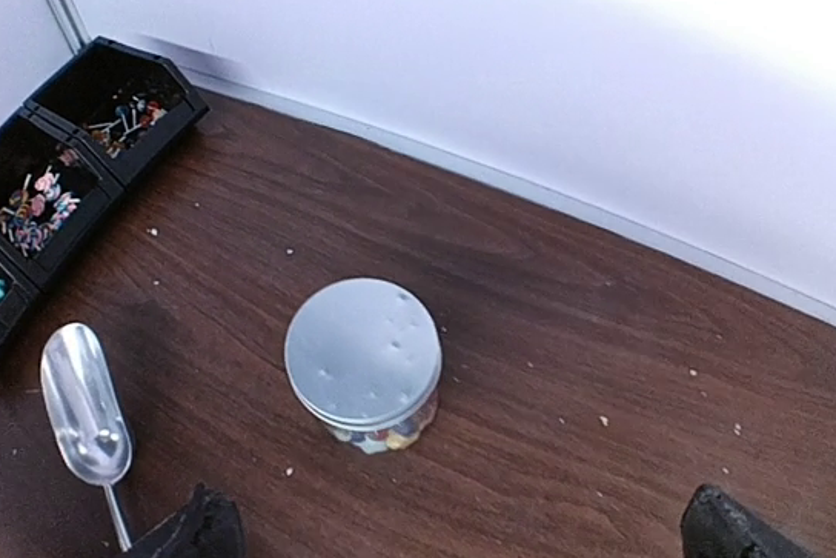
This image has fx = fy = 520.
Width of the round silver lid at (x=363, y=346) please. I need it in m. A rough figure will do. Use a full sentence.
The width across the round silver lid at (x=363, y=346) works out to 0.08 m.
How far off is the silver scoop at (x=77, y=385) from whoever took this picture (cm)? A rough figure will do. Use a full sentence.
The estimated depth of the silver scoop at (x=77, y=385) from the camera is 30 cm.
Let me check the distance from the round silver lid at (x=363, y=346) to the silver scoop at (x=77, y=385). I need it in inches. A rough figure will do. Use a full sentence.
The straight-line distance between the round silver lid at (x=363, y=346) and the silver scoop at (x=77, y=385) is 9 in.
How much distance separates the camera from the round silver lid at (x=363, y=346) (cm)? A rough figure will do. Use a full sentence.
Along the camera's viewing axis, the round silver lid at (x=363, y=346) is 27 cm out.
